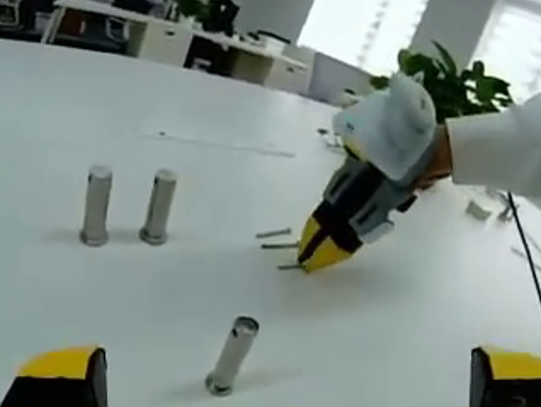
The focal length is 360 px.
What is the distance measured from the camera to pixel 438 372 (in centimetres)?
28.4

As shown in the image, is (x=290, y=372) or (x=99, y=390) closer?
(x=99, y=390)

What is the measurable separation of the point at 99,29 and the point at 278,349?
4967 mm

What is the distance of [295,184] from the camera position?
0.55 m

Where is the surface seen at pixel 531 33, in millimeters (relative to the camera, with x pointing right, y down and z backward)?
(1903, -1238, -1895)

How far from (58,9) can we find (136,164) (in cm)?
302.4

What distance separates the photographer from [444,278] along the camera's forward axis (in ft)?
1.50

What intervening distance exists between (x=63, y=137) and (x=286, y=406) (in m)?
0.41

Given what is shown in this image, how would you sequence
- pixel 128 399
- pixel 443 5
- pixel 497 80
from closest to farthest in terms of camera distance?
pixel 128 399 → pixel 497 80 → pixel 443 5

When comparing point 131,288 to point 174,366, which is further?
point 131,288

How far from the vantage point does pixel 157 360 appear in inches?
8.25

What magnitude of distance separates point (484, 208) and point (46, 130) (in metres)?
0.96

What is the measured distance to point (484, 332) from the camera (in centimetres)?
36.3

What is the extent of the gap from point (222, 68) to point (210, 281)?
4004 mm

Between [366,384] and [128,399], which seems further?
[366,384]

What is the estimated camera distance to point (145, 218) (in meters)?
0.34

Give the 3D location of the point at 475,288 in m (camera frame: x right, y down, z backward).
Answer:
(0.301, 0.128, -0.459)

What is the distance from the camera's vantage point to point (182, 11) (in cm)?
302.8

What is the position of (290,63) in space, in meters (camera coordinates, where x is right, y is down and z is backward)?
(0.180, -1.315, -3.212)

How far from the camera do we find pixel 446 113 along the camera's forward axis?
2.553 feet

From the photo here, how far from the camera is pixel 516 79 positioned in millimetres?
2037

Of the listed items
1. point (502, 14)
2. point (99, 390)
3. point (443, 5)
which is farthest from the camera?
point (443, 5)

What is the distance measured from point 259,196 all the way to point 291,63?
3052 mm
